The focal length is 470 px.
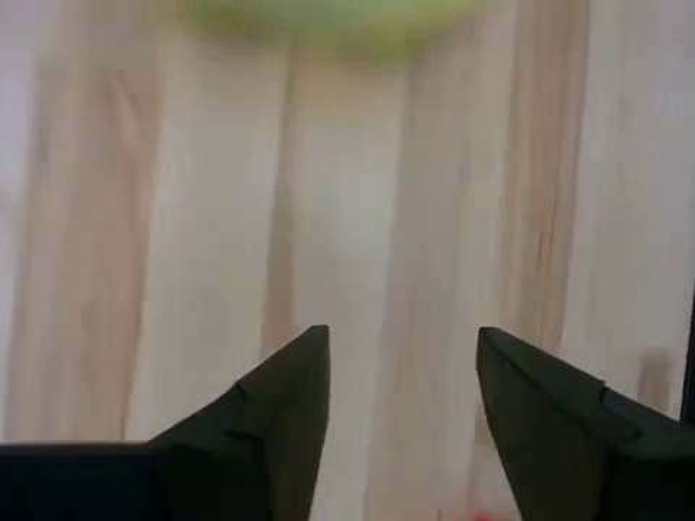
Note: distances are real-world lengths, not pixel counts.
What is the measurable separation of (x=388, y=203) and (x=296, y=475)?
0.426 feet

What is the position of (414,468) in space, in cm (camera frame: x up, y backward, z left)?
(-8.6, -19.2, -2.8)

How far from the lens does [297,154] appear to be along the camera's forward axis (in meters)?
0.183

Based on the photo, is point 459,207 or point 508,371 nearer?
point 508,371

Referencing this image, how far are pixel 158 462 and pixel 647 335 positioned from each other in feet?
0.748

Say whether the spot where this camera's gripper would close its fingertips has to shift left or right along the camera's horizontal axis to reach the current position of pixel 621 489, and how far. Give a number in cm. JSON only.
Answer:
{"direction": "right", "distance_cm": 2.0}

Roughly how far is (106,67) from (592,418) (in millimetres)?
188

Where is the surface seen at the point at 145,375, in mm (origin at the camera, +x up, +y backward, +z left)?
(-43, -176, 75)

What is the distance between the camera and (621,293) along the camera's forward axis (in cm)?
20.4

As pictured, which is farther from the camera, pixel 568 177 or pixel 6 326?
pixel 568 177

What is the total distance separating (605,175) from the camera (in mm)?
201

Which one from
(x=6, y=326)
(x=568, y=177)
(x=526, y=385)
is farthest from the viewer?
(x=568, y=177)

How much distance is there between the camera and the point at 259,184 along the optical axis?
181mm

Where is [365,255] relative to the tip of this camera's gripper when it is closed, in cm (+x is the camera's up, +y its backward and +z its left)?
(2.2, -7.8, 0.7)

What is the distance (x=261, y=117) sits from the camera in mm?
180

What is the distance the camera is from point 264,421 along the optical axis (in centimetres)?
6.3

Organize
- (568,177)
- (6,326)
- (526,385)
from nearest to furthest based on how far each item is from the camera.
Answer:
(526,385)
(6,326)
(568,177)

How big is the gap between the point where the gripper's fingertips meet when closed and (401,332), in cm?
8.2

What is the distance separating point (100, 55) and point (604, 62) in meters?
0.204

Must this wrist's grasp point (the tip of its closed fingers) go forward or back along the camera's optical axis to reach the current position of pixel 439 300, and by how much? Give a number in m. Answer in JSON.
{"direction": "forward", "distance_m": 0.083}

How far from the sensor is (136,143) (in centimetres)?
17.5

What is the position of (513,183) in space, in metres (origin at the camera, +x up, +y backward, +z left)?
(0.033, -0.195, -0.070)

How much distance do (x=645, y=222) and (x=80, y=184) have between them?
0.762 ft

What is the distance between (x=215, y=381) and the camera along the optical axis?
18.0 centimetres

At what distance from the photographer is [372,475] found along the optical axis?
0.189m

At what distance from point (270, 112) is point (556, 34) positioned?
0.415 feet
